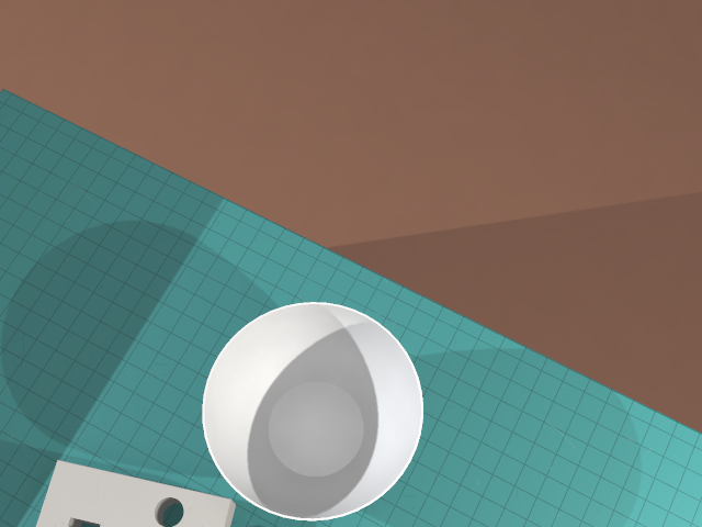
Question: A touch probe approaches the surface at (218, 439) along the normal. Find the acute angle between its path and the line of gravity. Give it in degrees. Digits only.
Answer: 70

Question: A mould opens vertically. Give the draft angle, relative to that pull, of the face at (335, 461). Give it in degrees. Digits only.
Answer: 90

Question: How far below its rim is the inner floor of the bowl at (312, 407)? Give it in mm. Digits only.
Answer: 78

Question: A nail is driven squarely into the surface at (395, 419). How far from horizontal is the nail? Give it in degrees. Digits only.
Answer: 31

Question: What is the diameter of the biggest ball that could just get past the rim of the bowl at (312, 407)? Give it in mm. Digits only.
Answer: 157

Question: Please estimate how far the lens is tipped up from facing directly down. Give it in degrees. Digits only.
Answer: 21

